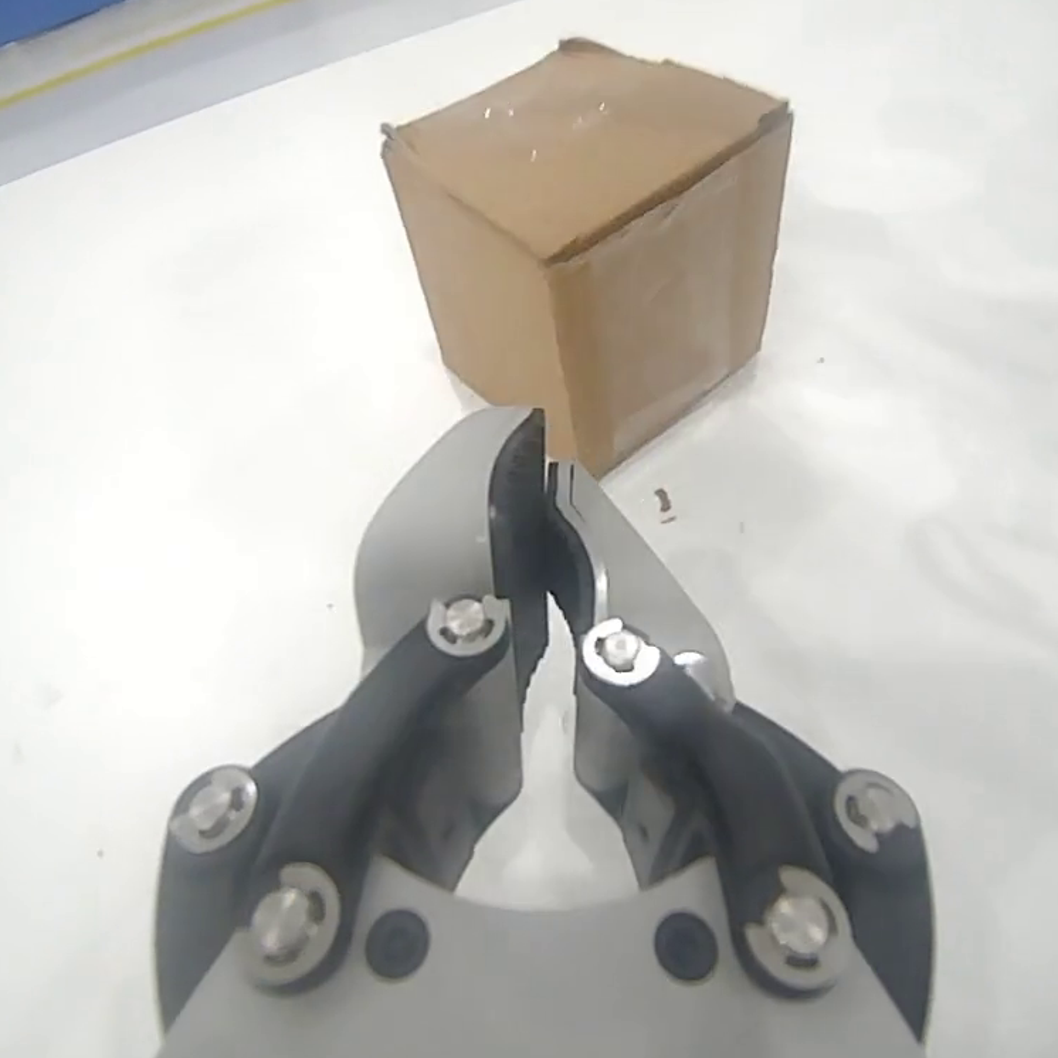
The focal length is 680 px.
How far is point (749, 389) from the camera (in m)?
0.223
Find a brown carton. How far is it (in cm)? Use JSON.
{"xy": [592, 213], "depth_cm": 14.8}
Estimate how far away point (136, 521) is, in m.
0.221
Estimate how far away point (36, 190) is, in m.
0.374
